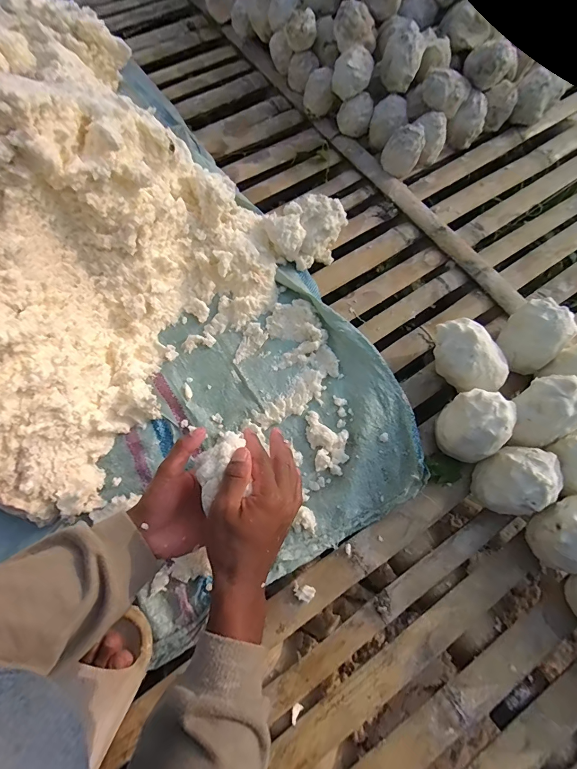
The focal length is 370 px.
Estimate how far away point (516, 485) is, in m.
0.43
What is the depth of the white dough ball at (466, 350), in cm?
53.7
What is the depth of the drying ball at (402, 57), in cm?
65.2
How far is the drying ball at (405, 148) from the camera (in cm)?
67.8
